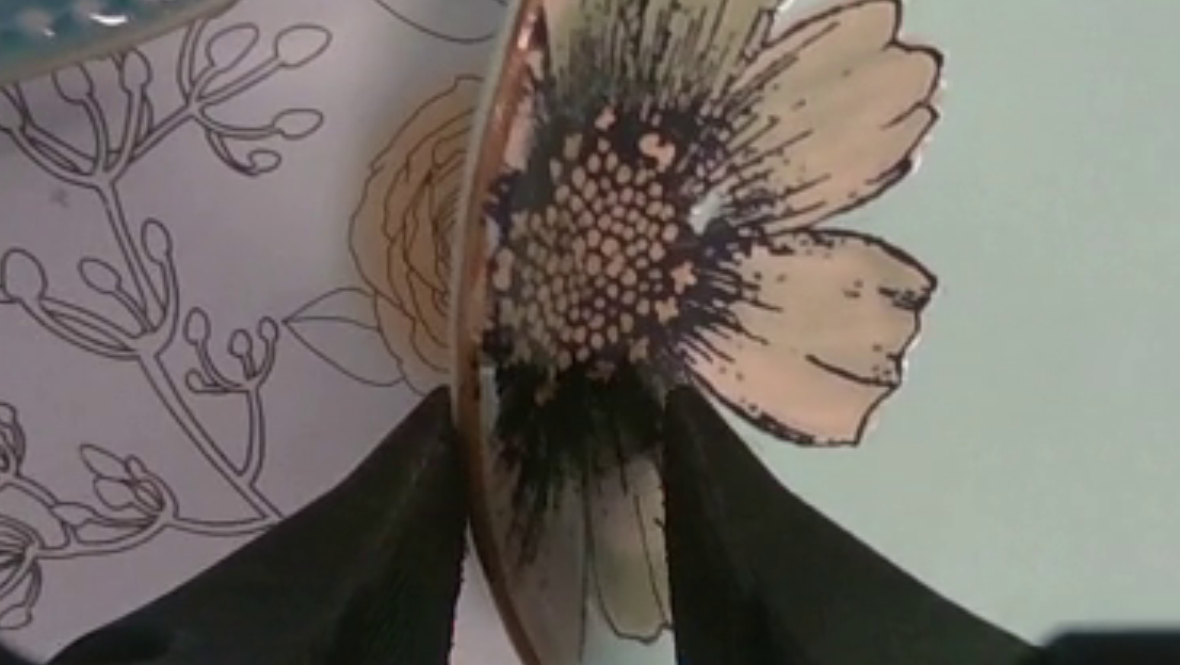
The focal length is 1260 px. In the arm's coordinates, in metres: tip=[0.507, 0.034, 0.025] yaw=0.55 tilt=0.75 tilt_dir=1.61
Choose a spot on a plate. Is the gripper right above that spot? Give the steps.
Plate: pixel (1044, 84)
Spot straight below the gripper: (561, 412)
Offset right in the picture ≈ 0.068 m
Offset up in the picture ≈ 0.037 m
Picture right, in the arm's axes = (cos(yaw), sin(yaw)) = (cos(0.55), sin(0.55)) = (0.853, 0.523)
Picture up, in the arm's axes = (-sin(yaw), cos(yaw)) = (-0.523, 0.853)
Move = offset right * picture right + offset up * picture up = 0.068 * (0.853, 0.523) + 0.037 * (-0.523, 0.853) = (0.039, 0.067) m
Goal = tip + move = (0.507, 0.034) + (0.039, 0.067) = (0.546, 0.101) m
Distance to move = sqrt(0.039^2 + 0.067^2) = 0.078 m
Lined up (within 0.02 m)? 0.078 >= 0.02, so no
